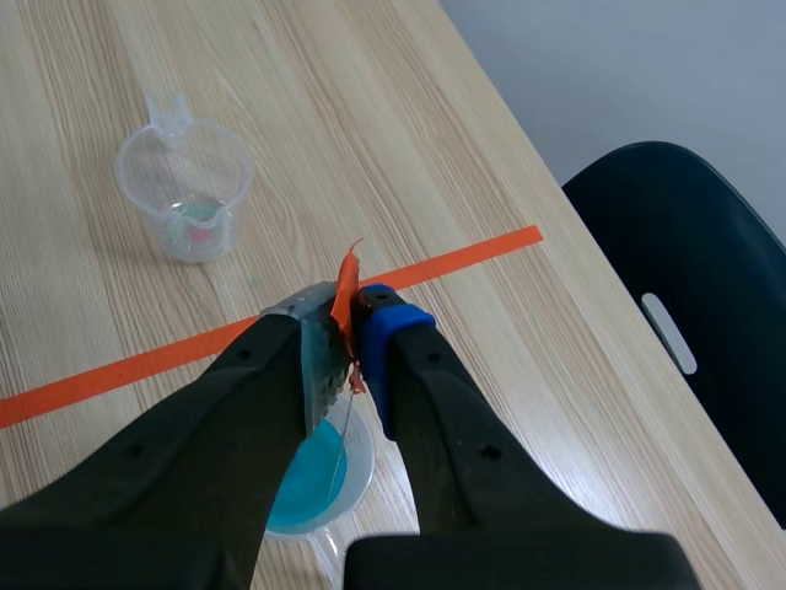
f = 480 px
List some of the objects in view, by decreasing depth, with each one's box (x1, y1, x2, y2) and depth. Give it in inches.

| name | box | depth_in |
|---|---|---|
| dark green plastic chair | [564, 143, 786, 527] | 21.7 |
| clear plastic measuring cup | [115, 95, 253, 262] | 17.4 |
| orange tape strip | [0, 226, 543, 428] | 14.1 |
| cup with teal liquid | [265, 397, 375, 589] | 14.1 |

